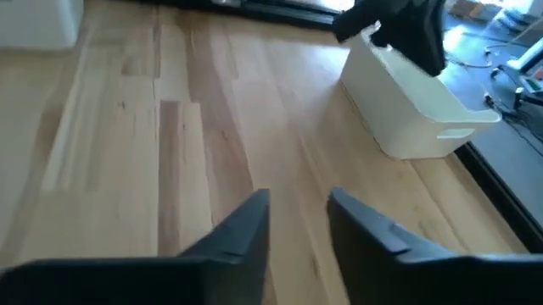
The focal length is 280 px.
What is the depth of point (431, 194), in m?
0.340
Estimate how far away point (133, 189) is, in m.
0.239
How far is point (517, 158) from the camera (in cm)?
204.4
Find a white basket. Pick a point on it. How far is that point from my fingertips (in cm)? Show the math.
Where the fingertips would meet: pixel (303, 200), depth: about 10.9 cm
White basket: pixel (422, 124), depth: about 31.2 cm
Ahead = object depth - fingertip depth = 31.2 - 10.9 = 20.3 cm
Right of the fingertips: about 15.6 cm
Down from the fingertips: about -5.2 cm
Distance = sqrt(ahead^2 + right^2 + down^2) = sqrt(20.3^2 + 15.6^2 + (-5.2)^2) = 26.1 cm
